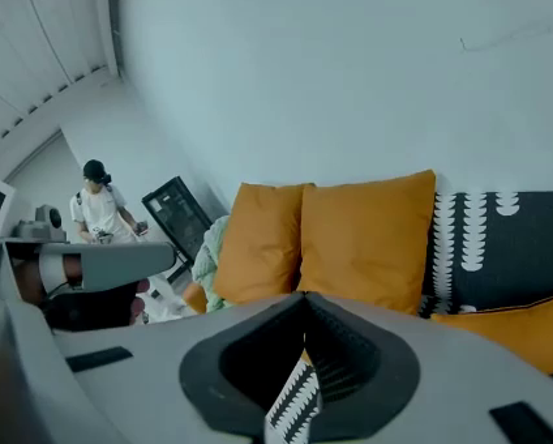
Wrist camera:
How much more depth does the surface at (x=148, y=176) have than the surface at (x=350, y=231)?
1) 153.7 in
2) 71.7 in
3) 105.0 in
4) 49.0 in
2) 71.7 in

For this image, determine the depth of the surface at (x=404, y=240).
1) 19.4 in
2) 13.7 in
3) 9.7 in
2) 13.7 in

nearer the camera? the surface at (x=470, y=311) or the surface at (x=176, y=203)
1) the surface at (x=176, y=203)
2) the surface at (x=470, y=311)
2) the surface at (x=470, y=311)

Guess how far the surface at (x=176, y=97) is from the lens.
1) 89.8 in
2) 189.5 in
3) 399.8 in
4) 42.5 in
4) 42.5 in

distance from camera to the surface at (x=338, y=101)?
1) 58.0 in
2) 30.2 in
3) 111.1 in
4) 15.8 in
4) 15.8 in

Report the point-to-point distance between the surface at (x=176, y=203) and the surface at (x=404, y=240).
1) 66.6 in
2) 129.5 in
1) 66.6 in

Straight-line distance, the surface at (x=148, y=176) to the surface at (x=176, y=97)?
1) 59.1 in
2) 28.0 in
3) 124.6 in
1) 59.1 in

